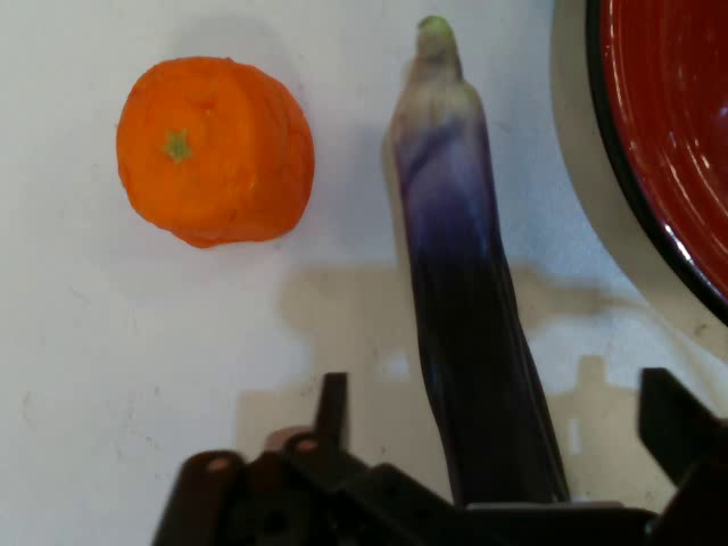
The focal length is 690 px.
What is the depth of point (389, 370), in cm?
25.3
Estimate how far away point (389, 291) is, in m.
0.253
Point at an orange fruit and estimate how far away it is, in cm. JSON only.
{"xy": [217, 148], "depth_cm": 21.0}
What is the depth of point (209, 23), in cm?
26.7
